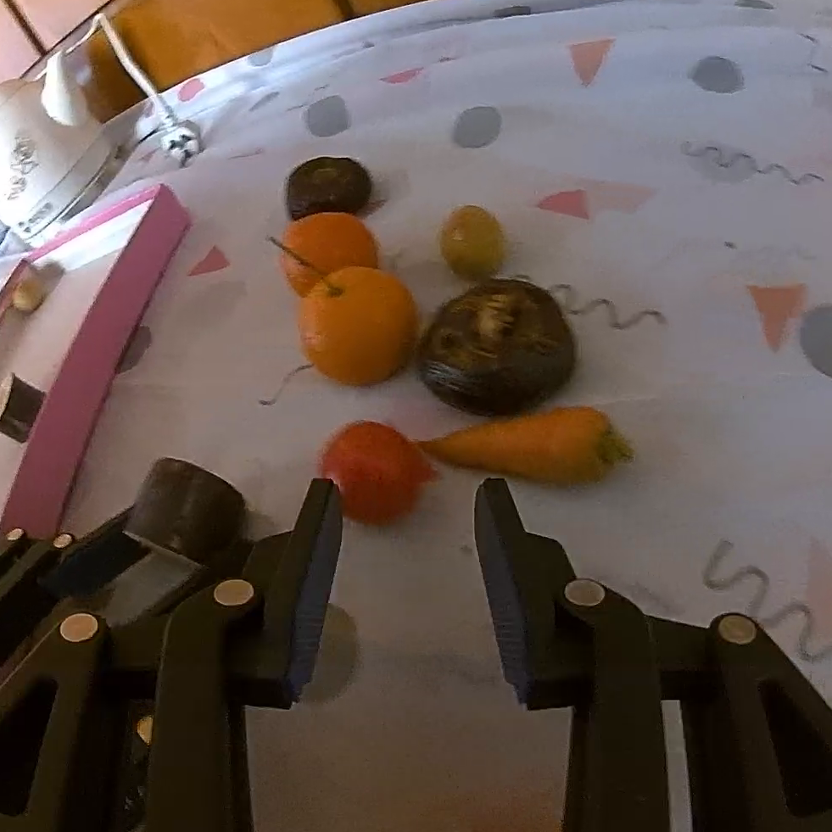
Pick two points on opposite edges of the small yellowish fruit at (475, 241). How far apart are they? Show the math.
Real span ≈ 2.5 cm
Opposite edges: (439, 251), (505, 234)
Span in pixels = √((505 − 439)² + (251 − 234)²) = 68 px
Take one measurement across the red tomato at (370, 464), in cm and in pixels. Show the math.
Real span ≈ 3.1 cm
Opposite edges: (340, 428), (410, 513)
Span in pixels = √((410 − 340)² + (513 − 428)²) = 110 px
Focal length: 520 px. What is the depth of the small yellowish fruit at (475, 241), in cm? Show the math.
Depth = focal length × real span ÷ span in pixels = 520 × 2.5 ÷ 68 = 19.1 cm
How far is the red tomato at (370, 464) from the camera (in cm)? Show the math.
Depth = focal length × real span ÷ span in pixels = 520 × 3.1 ÷ 110 = 14.7 cm
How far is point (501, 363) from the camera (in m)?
0.145
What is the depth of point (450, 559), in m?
0.134
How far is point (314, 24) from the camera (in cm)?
40.1
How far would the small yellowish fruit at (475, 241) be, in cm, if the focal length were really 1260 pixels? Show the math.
Depth = focal length × real span ÷ span in pixels = 1260 × 2.5 ÷ 68 = 46.3 cm
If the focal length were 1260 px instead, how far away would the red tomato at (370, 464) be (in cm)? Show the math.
Depth = focal length × real span ÷ span in pixels = 1260 × 3.1 ÷ 110 = 35.5 cm
